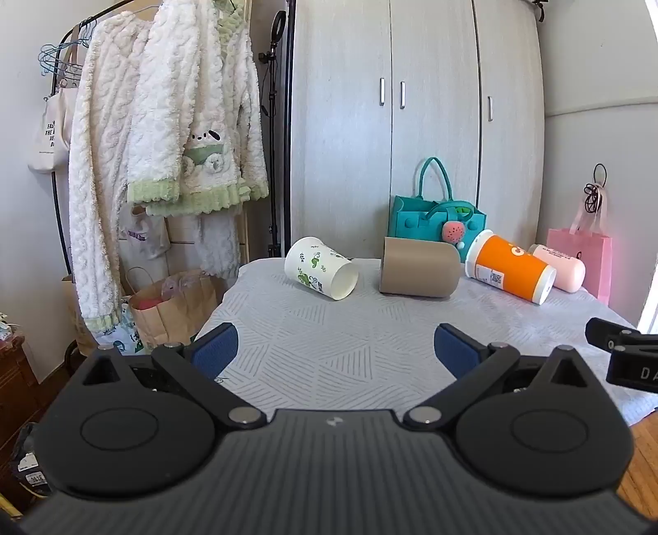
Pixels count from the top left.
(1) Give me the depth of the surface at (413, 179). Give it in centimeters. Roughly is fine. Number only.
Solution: 101
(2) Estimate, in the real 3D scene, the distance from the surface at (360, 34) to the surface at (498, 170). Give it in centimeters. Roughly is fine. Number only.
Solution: 71
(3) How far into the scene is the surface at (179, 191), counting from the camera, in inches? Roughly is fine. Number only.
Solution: 22
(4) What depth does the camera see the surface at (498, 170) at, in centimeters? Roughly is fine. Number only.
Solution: 102
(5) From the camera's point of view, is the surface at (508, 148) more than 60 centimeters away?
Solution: Yes
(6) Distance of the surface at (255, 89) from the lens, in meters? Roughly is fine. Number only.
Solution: 0.83
